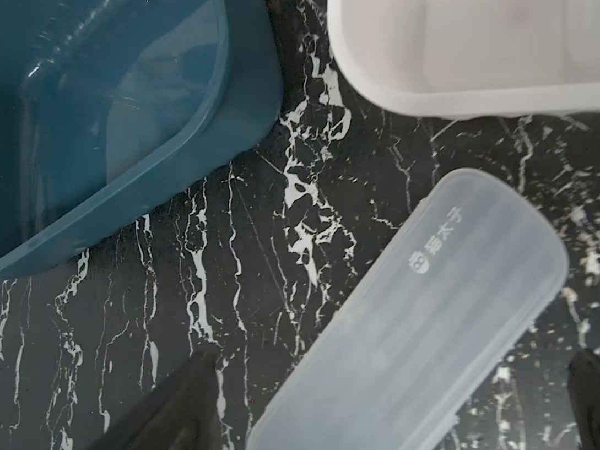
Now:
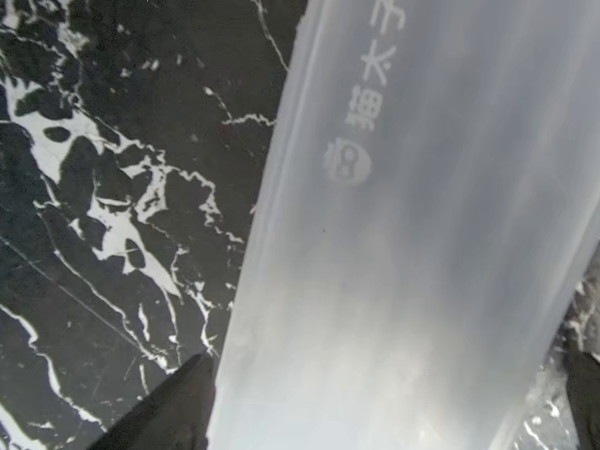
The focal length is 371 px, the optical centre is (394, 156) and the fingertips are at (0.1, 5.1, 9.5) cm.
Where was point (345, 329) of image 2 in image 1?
[387, 339]
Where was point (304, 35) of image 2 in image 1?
[421, 201]
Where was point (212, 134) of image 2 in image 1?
[365, 220]
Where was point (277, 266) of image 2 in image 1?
[369, 294]
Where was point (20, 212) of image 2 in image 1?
[265, 212]
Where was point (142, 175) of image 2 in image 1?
[327, 223]
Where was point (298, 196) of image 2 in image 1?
[394, 267]
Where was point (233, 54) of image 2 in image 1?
[389, 191]
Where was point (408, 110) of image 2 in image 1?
[451, 253]
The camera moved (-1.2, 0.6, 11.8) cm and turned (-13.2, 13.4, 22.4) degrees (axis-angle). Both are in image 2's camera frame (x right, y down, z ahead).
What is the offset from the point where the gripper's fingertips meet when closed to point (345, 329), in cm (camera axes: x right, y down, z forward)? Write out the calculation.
In image 1: (387, 339)
Lens distortion: small, but non-square pixels can throw off triangulation
Depth by eye ≈ 11.2 cm
Right of the camera ≈ -1.5 cm
Down from the camera ≈ 4.9 cm
Offset = (right, down, depth) - fingertips = (-1.5, 4.9, 11.2) - (0.1, 5.1, 9.5) = (-1.6, -0.2, 1.7) cm
Is that point where the fingertips would close? no
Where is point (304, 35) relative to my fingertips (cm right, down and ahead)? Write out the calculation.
In image 1: (421, 201)
Lens distortion: small, but non-square pixels can throw off triangulation
Depth by eye ≈ 10.0 cm
Right of the camera ≈ -2.4 cm
Down from the camera ≈ -3.0 cm
Offset = (right, down, depth) - fingertips = (-2.4, -3.0, 10.0) - (0.1, 5.1, 9.5) = (-2.5, -8.1, 0.5) cm
Is that point where the fingertips would close? no
